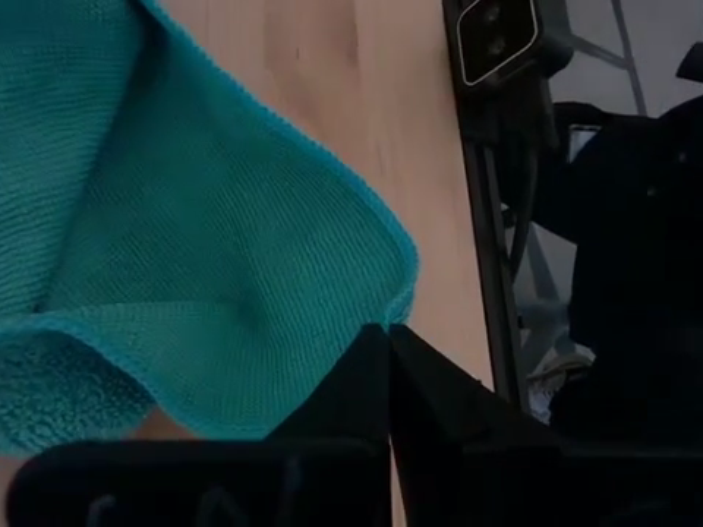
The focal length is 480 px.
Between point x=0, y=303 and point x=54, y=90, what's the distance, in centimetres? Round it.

7 centimeters

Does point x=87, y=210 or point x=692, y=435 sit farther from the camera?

point x=692, y=435

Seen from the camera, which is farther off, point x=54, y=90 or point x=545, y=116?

point x=545, y=116

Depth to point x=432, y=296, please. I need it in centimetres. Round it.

21 centimeters

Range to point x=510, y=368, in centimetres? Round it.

22 centimeters

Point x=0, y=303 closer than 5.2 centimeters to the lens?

no

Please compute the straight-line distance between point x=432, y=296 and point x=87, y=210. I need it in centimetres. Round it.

14 centimeters

